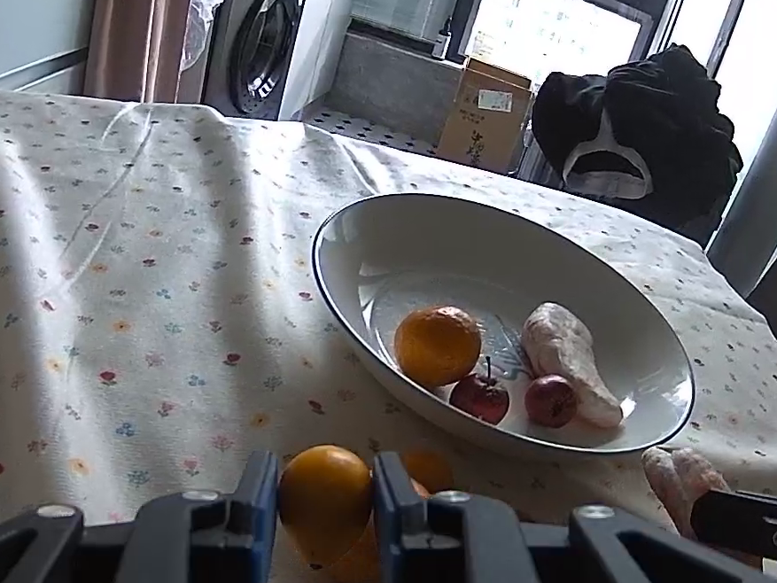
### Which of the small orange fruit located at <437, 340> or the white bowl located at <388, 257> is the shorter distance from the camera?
the small orange fruit

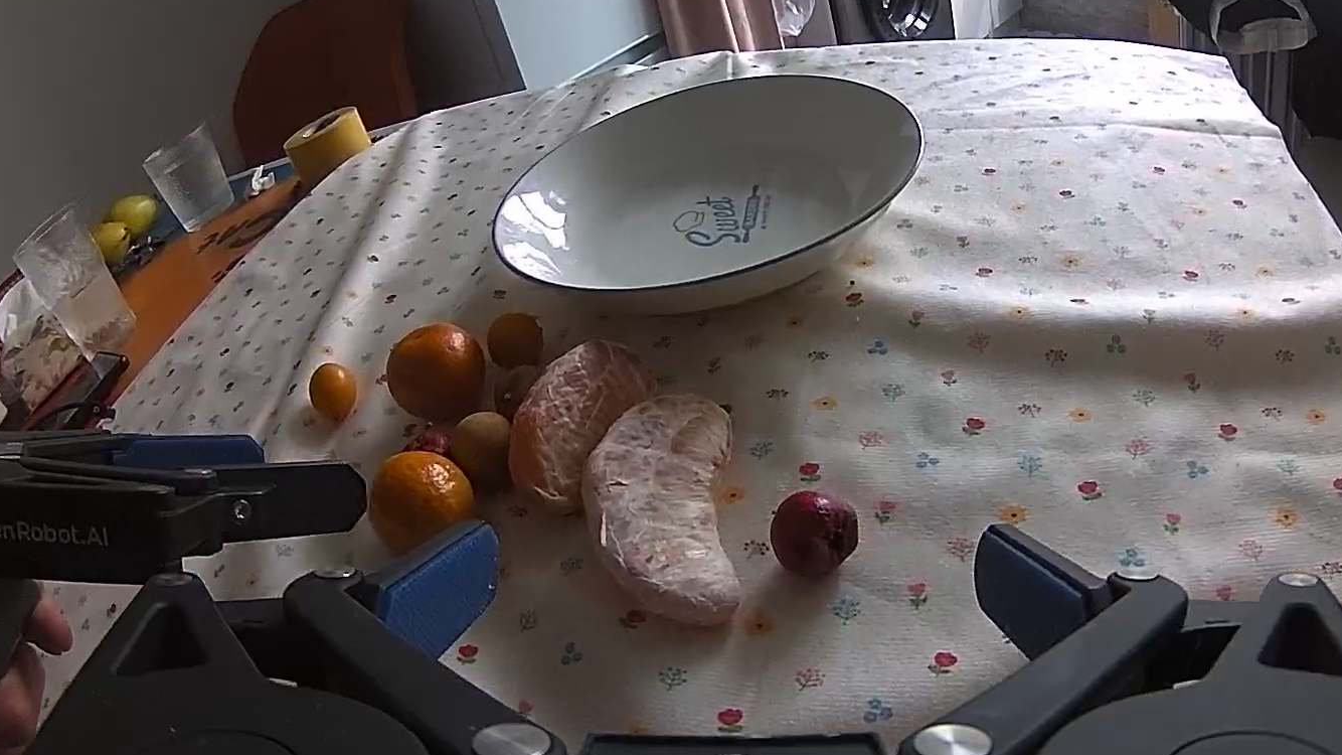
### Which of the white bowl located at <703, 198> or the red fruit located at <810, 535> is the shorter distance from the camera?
the red fruit

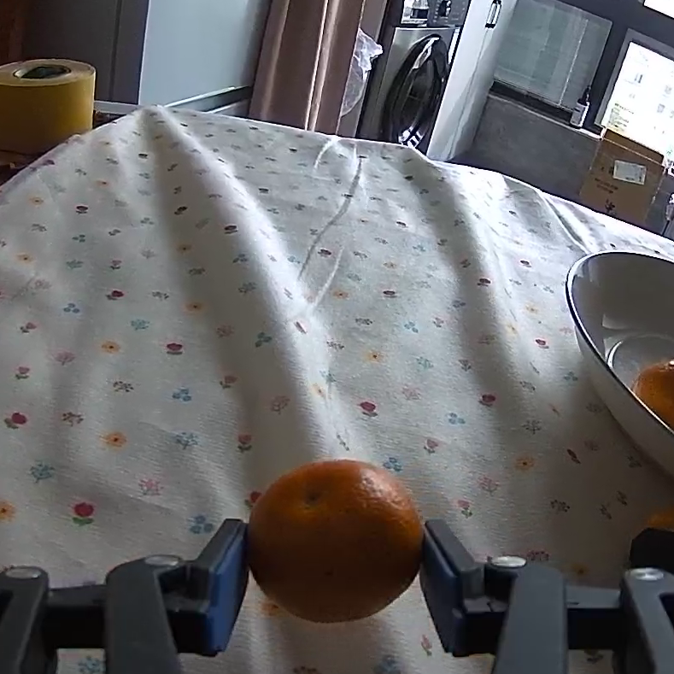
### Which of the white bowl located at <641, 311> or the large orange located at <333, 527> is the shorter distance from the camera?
the large orange

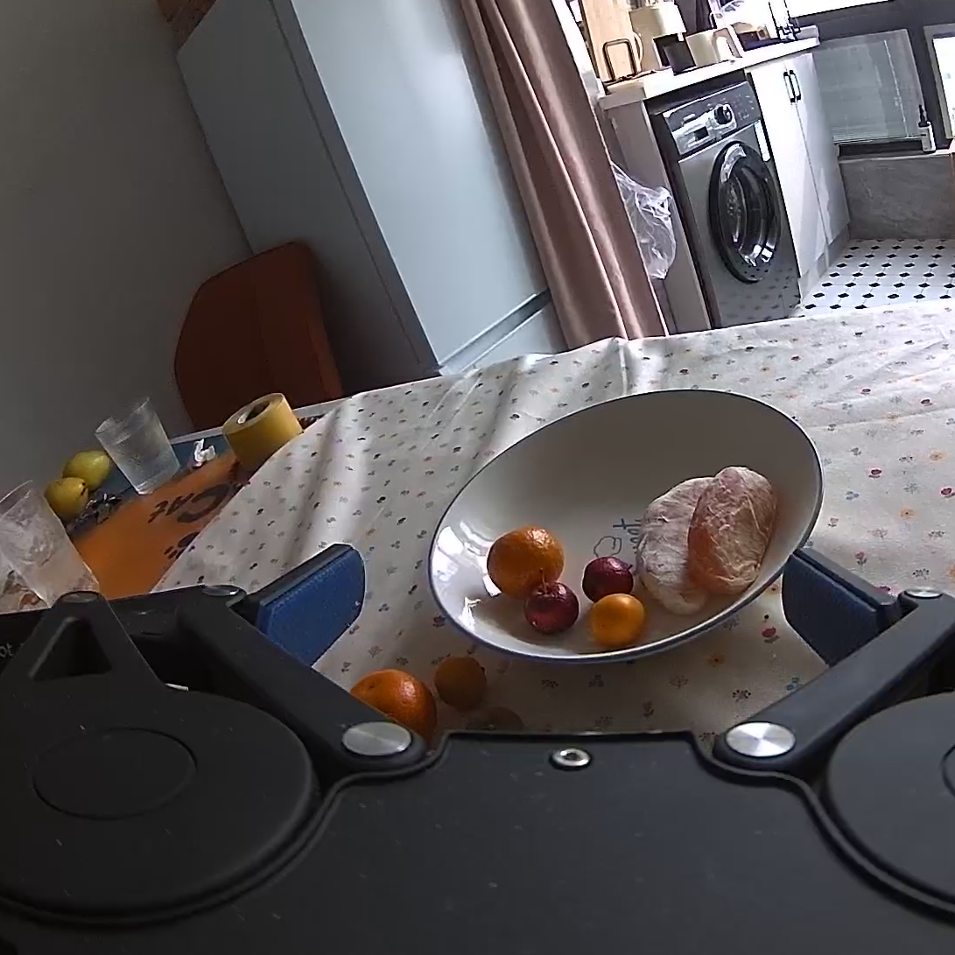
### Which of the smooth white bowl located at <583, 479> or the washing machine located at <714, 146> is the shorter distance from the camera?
the smooth white bowl

